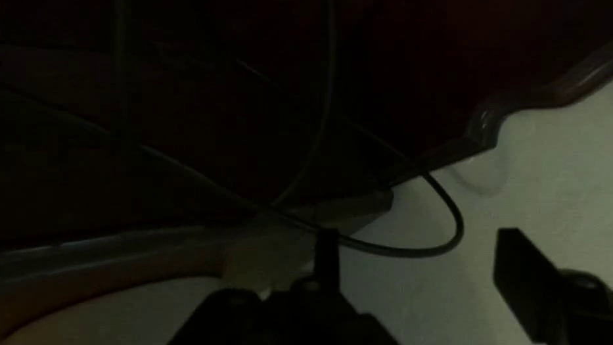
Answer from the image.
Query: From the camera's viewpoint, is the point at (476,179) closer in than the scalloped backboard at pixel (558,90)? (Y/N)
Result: N
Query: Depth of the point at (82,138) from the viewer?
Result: Roughly 25.5 centimeters from the viewpoint.
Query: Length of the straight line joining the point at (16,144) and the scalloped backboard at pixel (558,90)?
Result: My estimate is 26.9 centimeters.
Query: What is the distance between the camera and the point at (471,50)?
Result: The depth is 27.8 centimeters.
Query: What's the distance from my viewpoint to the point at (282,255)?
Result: About 32.6 centimeters.
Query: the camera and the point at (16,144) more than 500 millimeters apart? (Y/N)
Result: N
